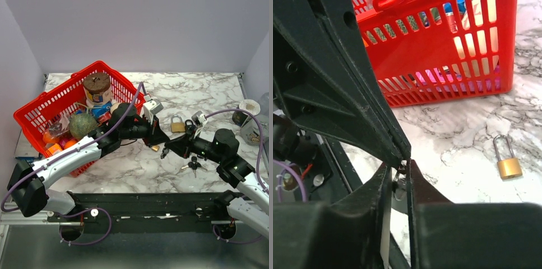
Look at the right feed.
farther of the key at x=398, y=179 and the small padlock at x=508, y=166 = small padlock
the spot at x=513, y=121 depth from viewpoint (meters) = 0.364
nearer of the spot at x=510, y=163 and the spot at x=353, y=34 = spot at x=353, y=34
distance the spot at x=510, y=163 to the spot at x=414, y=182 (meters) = 0.266
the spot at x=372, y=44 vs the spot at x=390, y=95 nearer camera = spot at x=372, y=44
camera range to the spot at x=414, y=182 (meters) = 0.102
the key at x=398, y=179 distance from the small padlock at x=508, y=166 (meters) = 0.245
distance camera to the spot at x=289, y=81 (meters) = 0.127
